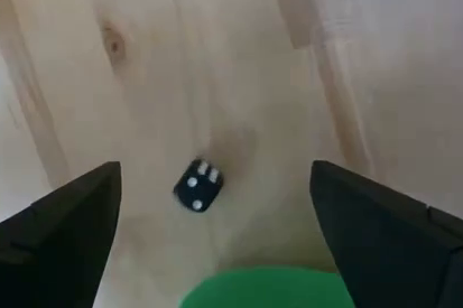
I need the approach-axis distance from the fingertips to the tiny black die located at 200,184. around 1.1 centimeters
